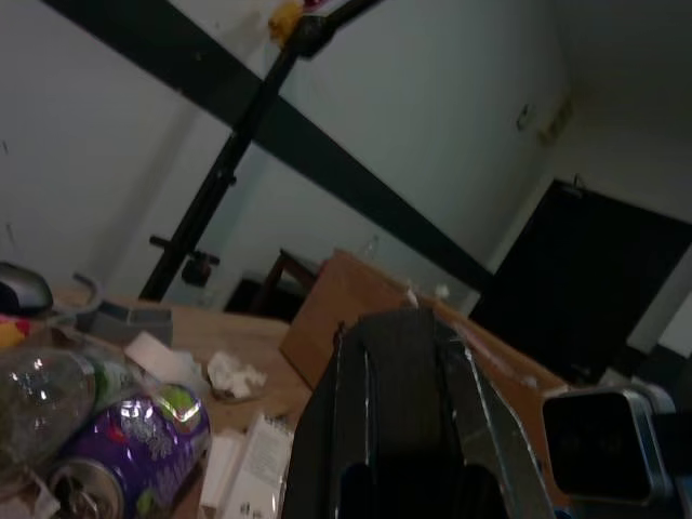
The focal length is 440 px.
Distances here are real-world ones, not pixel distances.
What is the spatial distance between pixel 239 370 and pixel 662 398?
41.0 cm

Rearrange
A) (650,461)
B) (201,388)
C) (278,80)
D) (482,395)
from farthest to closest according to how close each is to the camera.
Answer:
1. (278,80)
2. (201,388)
3. (650,461)
4. (482,395)

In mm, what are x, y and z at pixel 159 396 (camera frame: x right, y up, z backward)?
(-133, -99, -299)

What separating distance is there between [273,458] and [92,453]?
0.150 metres

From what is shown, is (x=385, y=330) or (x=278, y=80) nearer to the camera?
(x=385, y=330)

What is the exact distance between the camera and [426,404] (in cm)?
7.7

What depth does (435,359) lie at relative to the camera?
0.084m

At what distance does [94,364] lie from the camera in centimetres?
25.3

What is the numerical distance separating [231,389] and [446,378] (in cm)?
42.8

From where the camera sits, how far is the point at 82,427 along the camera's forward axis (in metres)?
0.245

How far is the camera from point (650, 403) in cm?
17.9

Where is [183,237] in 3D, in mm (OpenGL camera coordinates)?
(-490, 48, -1268)

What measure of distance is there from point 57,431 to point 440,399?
229 mm

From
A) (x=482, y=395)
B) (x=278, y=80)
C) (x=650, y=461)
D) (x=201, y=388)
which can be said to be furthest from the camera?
(x=278, y=80)

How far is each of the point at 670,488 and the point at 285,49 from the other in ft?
4.398

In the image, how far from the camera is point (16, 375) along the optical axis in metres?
0.205

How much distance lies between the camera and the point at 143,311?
0.469 metres

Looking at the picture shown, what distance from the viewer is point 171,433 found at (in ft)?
0.943

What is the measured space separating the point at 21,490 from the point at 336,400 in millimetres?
250

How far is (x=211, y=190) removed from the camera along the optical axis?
1271 millimetres

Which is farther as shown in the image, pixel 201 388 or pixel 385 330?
pixel 201 388

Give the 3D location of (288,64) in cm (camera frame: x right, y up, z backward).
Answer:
(-18.7, 55.6, -128.4)

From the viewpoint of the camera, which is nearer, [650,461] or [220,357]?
[650,461]
